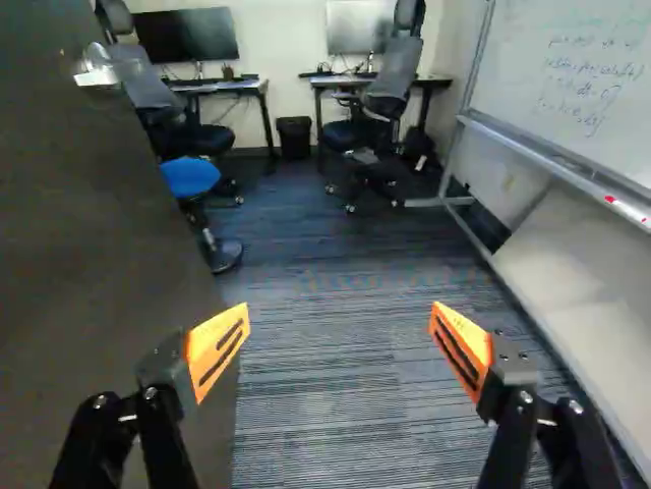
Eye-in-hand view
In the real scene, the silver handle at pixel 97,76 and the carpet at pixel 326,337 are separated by 105.0 cm, point to point.
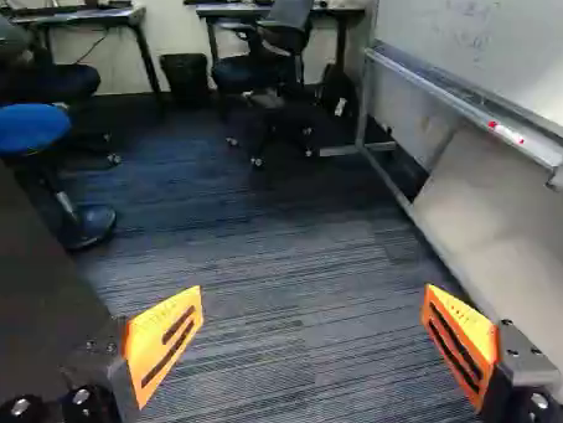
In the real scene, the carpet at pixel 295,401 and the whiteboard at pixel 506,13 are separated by 124.7 cm, point to point.
